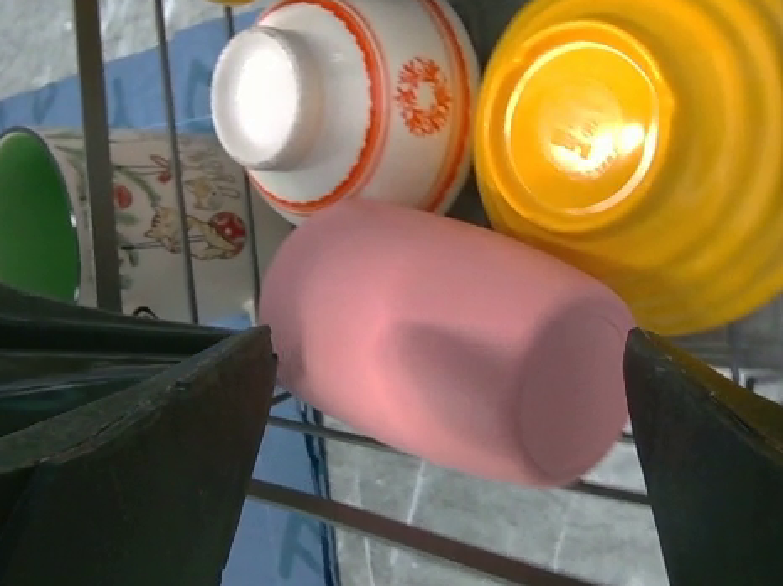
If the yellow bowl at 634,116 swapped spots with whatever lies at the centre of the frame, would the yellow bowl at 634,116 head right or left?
left

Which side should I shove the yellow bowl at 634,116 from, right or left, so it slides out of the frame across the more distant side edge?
right

